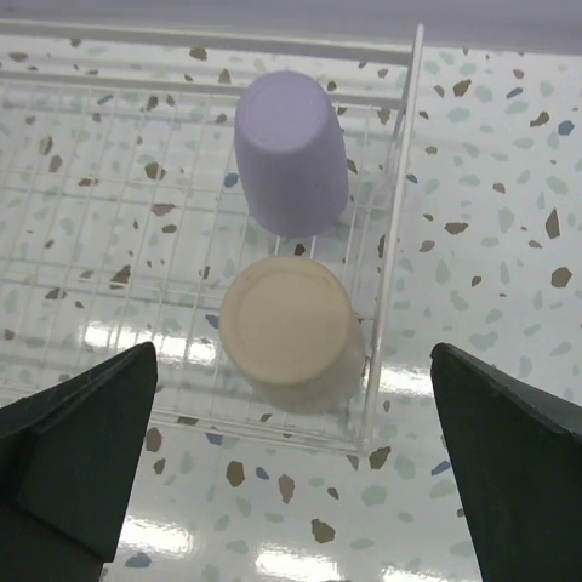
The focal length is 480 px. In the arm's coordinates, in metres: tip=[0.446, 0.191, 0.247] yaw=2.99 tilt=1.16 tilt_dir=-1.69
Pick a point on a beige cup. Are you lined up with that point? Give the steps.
Beige cup: pixel (291, 334)
Spot straight below the gripper: (305, 377)
Error right in the image ≈ -0.006 m
Error up in the image ≈ 0.018 m
Image right, in the arm's axes = (cos(yaw), sin(yaw)) = (cos(2.99), sin(2.99)) = (-0.989, 0.151)
Image up, in the arm's axes = (-sin(yaw), cos(yaw)) = (-0.151, -0.989)
Move = error right * image right + error up * image up = -0.006 * (-0.989, 0.151) + 0.018 * (-0.151, -0.989) = (0.003, -0.019) m
Goal = tip + move = (0.446, 0.191) + (0.003, -0.019) = (0.449, 0.172) m
Distance to move = sqrt(0.003^2 + (-0.019)^2) = 0.019 m
Lined up (within 0.02 m)? 0.019 < 0.02, so yes
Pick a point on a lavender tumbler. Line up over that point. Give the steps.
Lavender tumbler: pixel (289, 140)
Spot straight below the gripper: (305, 377)
Error right in the image ≈ -0.009 m
Error up in the image ≈ 0.131 m
Image right, in the arm's axes = (cos(yaw), sin(yaw)) = (cos(2.99), sin(2.99)) = (-0.989, 0.151)
Image up, in the arm's axes = (-sin(yaw), cos(yaw)) = (-0.151, -0.989)
Move = error right * image right + error up * image up = -0.009 * (-0.989, 0.151) + 0.131 * (-0.151, -0.989) = (-0.011, -0.131) m
Goal = tip + move = (0.446, 0.191) + (-0.011, -0.131) = (0.435, 0.060) m
Distance to move = sqrt((-0.011)^2 + (-0.131)^2) = 0.131 m
Lined up before the move (within 0.02 m)? 0.131 >= 0.02, so no
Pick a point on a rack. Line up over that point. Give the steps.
Rack: pixel (78, 227)
Spot straight below the gripper: (305, 377)
Error right in the image ≈ -0.213 m
Error up in the image ≈ 0.155 m
Image right, in the arm's axes = (cos(yaw), sin(yaw)) = (cos(2.99), sin(2.99)) = (-0.989, 0.151)
Image up, in the arm's axes = (-sin(yaw), cos(yaw)) = (-0.151, -0.989)
Move = error right * image right + error up * image up = -0.213 * (-0.989, 0.151) + 0.155 * (-0.151, -0.989) = (0.187, -0.185) m
Goal = tip + move = (0.446, 0.191) + (0.187, -0.185) = (0.633, 0.006) m
Distance to move = sqrt(0.187^2 + (-0.185)^2) = 0.263 m
Lined up before the move (within 0.02 m)? 0.263 >= 0.02, so no
